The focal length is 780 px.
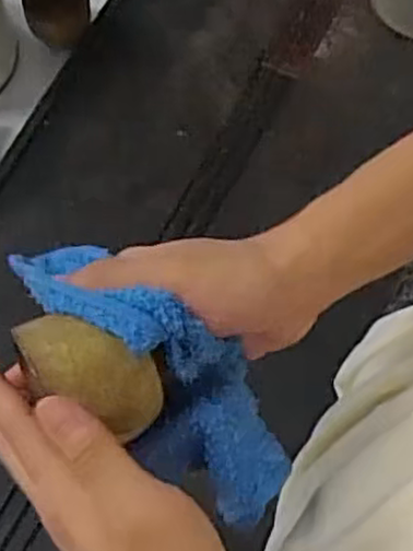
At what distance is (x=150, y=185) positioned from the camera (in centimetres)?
73.2

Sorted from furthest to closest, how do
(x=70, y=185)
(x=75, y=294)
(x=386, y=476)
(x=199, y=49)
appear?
(x=199, y=49)
(x=70, y=185)
(x=386, y=476)
(x=75, y=294)

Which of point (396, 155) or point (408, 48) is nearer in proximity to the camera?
point (396, 155)

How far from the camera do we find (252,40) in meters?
0.813

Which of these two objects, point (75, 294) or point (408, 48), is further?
point (408, 48)

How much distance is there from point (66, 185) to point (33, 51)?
150mm

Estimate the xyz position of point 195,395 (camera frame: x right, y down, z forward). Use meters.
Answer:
(-0.005, 0.054, 0.349)

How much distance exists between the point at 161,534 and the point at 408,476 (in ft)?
0.408

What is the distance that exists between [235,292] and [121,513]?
0.352ft

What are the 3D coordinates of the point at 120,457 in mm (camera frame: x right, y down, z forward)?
(-32, 68, 286)

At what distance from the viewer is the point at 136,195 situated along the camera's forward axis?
72.8 centimetres

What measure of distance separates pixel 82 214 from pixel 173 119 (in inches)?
5.19

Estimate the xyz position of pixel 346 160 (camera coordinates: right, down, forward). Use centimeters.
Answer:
(12.8, -10.4, 75.4)

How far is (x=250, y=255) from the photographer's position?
1.133 ft

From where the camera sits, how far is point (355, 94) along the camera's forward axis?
794 millimetres

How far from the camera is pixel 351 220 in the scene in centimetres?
35.5

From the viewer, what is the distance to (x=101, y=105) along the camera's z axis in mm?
763

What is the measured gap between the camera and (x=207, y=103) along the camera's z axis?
2.554ft

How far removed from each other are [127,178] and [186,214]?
6.6 cm

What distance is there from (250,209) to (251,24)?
0.691 feet

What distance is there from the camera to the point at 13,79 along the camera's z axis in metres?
0.770

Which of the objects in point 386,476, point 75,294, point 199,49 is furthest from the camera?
point 199,49

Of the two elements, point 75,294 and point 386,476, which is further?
point 386,476
